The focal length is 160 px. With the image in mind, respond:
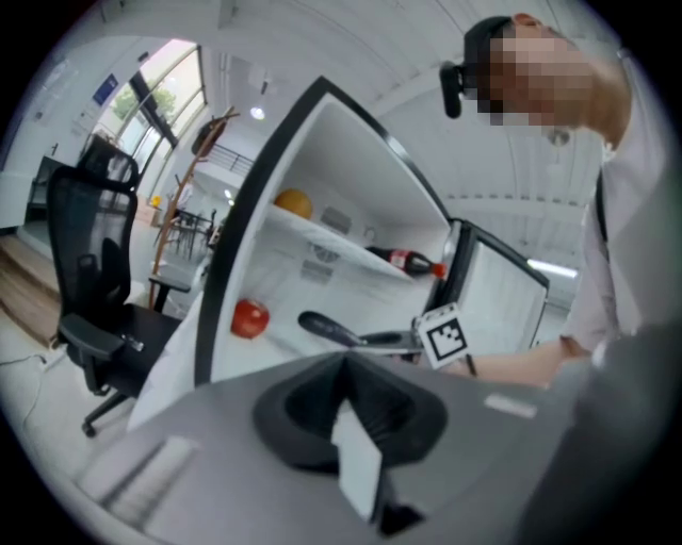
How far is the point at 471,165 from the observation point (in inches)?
59.23

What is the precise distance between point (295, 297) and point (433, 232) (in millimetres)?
389

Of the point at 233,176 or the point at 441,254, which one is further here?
the point at 233,176

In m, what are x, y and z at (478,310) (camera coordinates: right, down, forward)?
(0.328, 0.091, 0.311)

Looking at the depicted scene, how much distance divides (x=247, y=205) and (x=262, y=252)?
220mm

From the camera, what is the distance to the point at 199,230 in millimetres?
2467

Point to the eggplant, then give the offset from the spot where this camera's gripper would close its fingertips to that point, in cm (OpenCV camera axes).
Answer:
[326, 327], offset (-3.8, 5.1, 18.3)

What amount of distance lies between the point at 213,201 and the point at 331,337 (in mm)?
4021

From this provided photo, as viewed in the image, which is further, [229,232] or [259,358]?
[259,358]

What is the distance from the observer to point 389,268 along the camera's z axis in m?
0.320

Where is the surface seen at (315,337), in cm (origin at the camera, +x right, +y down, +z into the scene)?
(-7.9, 19.7, 45.5)

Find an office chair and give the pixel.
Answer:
(96,267)

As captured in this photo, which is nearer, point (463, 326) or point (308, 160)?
point (463, 326)

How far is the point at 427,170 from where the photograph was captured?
201.3 cm

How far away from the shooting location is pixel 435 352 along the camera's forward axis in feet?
0.637

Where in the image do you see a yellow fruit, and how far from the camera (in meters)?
(295, 200), 0.244 meters

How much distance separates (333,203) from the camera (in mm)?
394

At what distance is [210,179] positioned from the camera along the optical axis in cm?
260.2

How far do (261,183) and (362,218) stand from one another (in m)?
0.356

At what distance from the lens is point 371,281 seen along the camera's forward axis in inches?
19.20
